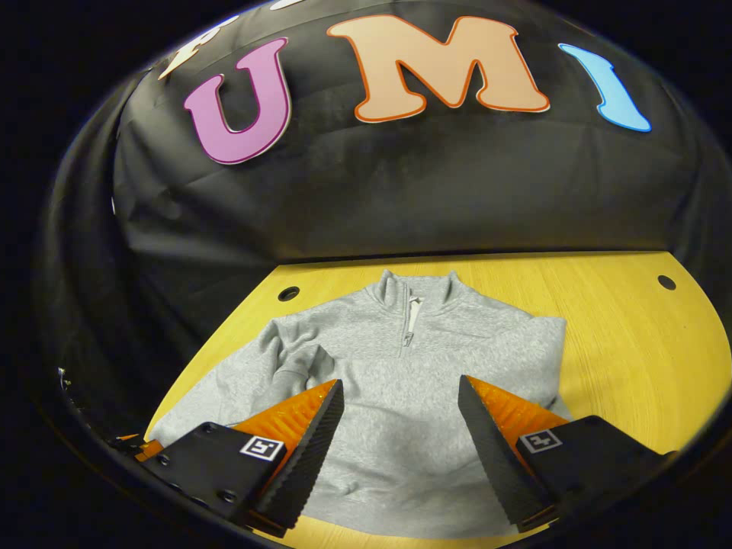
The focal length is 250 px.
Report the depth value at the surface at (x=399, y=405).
0.244 metres.
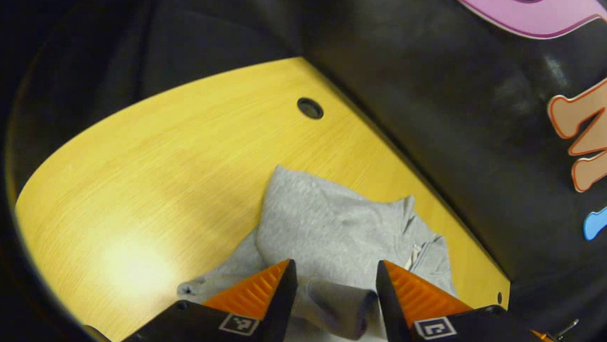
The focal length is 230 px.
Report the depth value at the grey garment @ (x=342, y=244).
0.236 metres.
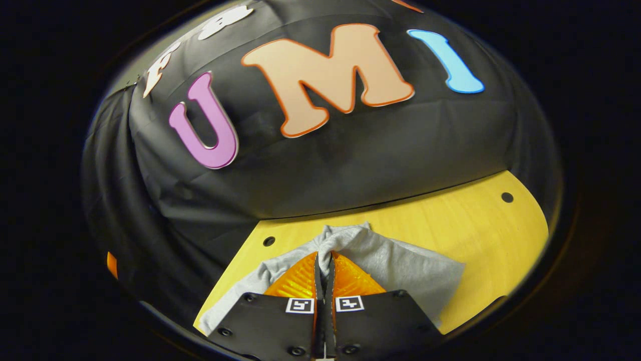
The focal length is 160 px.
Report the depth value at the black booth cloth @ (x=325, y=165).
0.440 metres.
